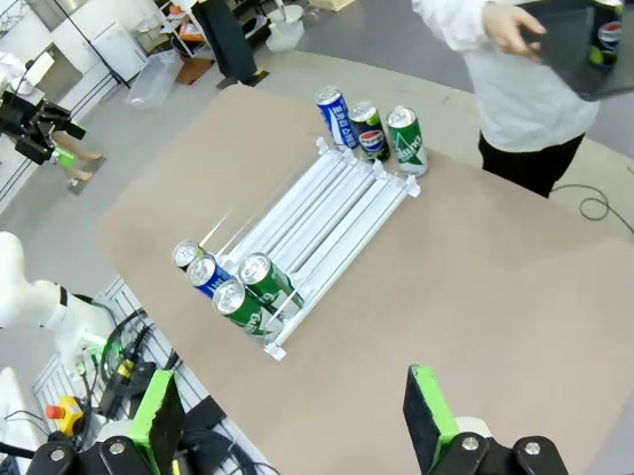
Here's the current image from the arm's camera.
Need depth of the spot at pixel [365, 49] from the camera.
261.2 cm.

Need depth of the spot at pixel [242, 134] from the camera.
110.5 cm.

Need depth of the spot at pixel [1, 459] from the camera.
75.7 cm.

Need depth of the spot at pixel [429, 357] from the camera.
57.3 cm.

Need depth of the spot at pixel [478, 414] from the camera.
49.6 cm.

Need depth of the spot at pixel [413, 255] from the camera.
67.0 cm.

